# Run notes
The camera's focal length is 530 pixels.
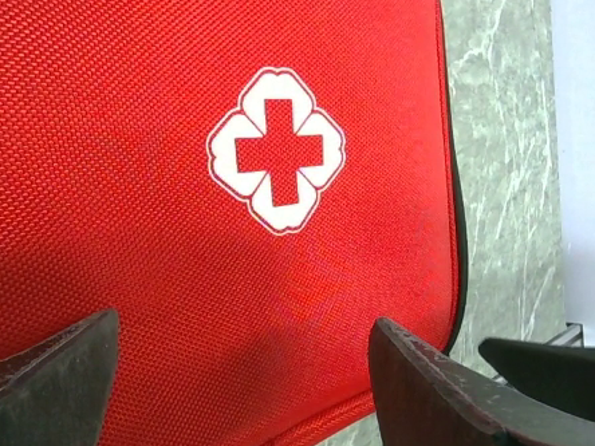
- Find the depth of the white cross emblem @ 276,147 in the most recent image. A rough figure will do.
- 19 cm
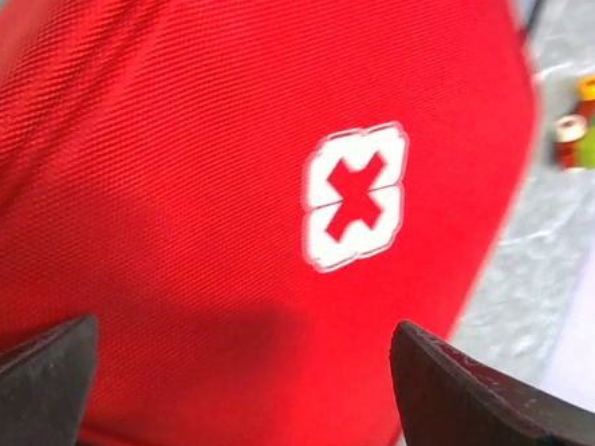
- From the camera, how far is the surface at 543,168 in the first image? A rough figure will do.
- 64 cm
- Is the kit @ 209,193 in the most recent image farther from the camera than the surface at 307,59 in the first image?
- no
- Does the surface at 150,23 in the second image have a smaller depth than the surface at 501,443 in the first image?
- no
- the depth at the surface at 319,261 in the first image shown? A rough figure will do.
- 21 cm
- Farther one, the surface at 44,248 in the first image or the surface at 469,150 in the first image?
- the surface at 469,150 in the first image
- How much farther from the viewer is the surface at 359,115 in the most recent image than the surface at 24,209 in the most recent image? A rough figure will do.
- 7 cm
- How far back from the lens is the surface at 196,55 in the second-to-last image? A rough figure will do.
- 17 cm
